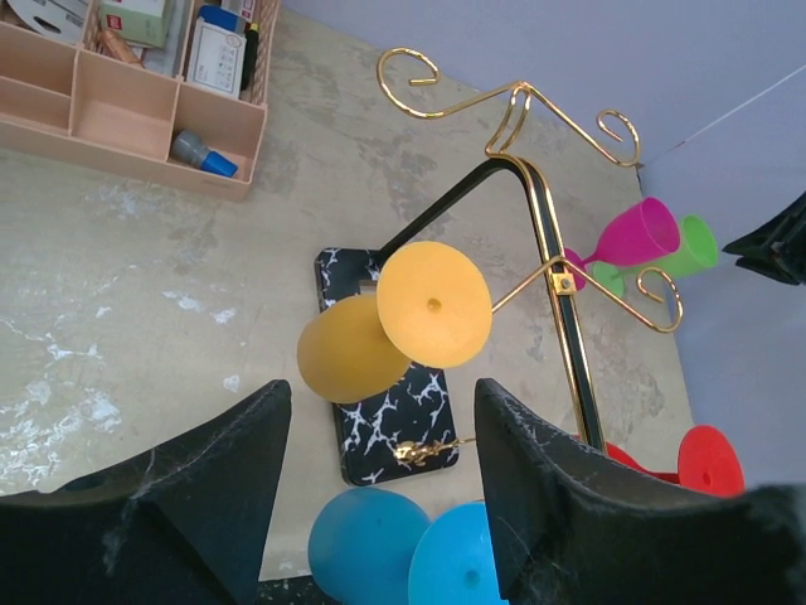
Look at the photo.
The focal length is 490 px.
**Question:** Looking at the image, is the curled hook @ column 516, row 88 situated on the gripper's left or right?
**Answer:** right

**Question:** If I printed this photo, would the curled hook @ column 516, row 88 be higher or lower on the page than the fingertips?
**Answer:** higher

